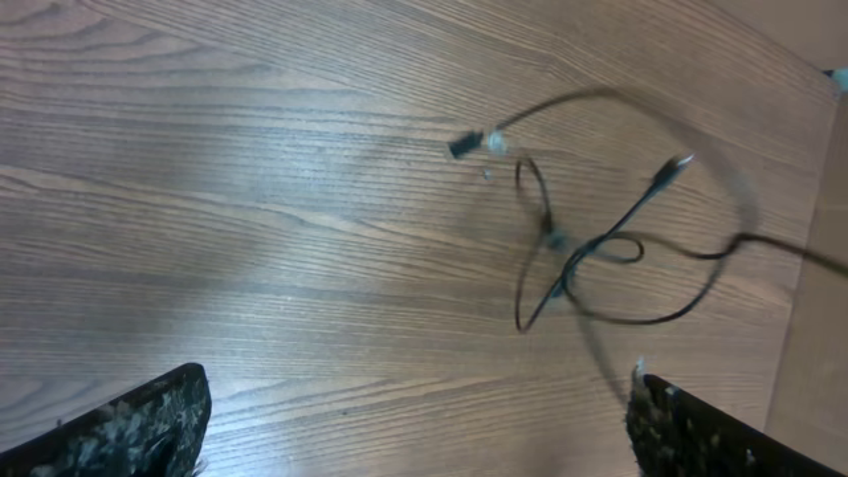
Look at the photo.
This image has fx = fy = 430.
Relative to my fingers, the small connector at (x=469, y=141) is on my right.
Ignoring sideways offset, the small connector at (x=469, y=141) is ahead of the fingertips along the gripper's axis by 39.3 centimetres.
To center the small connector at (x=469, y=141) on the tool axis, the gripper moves 4.7 centimetres right and 3.7 centimetres down.
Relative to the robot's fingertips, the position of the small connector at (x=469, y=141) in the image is higher.
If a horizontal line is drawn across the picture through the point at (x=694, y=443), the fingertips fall above it.
